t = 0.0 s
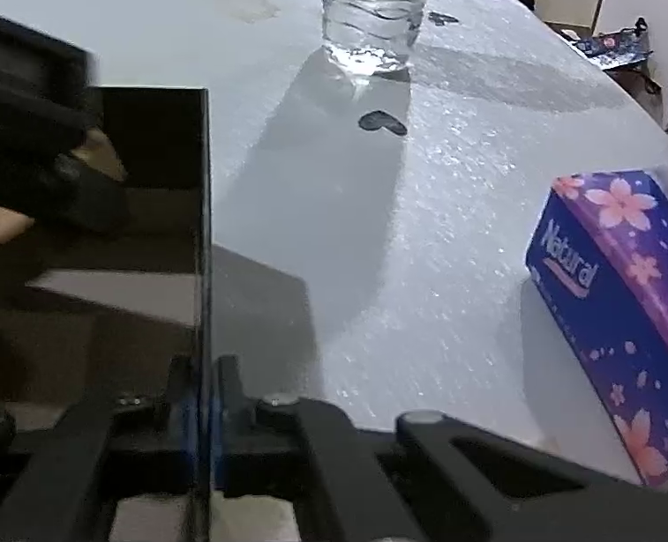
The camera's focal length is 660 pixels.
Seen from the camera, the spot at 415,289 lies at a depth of 26 cm.
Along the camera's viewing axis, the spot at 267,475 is 9 cm out.
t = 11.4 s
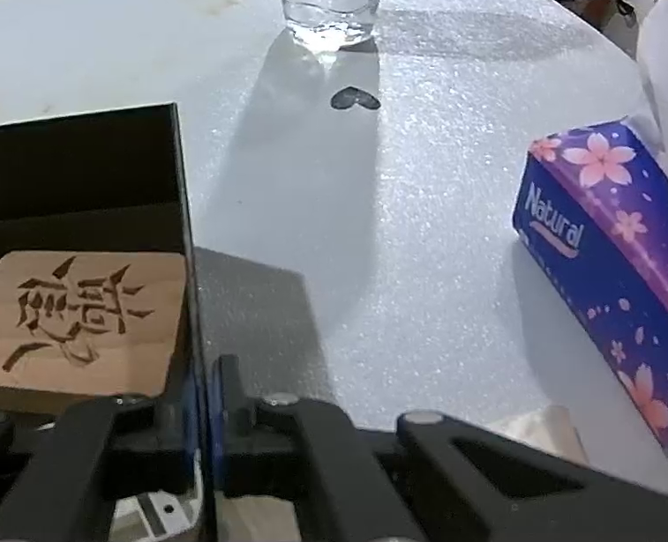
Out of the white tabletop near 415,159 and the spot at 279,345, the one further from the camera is the white tabletop near 415,159.
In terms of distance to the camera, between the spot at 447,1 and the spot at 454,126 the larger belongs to the spot at 447,1.
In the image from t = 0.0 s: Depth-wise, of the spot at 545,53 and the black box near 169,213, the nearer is the black box near 169,213.
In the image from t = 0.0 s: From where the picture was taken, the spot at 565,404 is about 22 cm away.
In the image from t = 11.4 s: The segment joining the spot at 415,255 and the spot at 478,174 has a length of 7 cm.
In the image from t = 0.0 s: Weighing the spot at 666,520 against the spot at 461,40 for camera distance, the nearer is the spot at 666,520.
